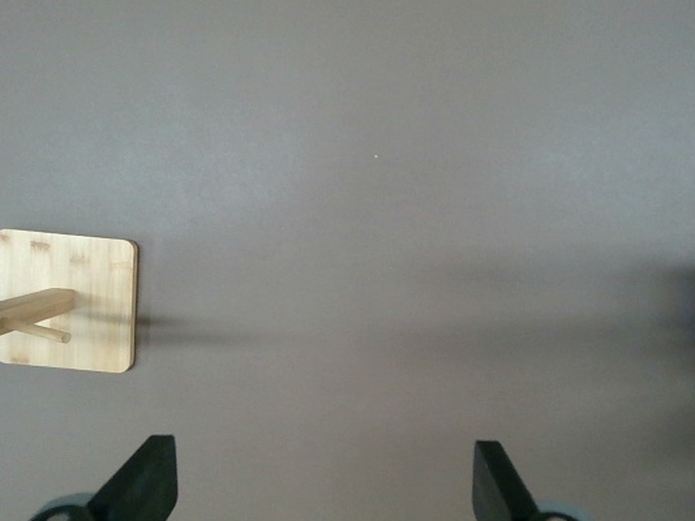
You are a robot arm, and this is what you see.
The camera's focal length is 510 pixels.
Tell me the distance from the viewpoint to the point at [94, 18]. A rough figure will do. 0.58 metres
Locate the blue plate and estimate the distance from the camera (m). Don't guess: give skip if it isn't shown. skip
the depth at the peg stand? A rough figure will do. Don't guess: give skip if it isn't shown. 0.58 metres
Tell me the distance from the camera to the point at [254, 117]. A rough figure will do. 0.59 metres
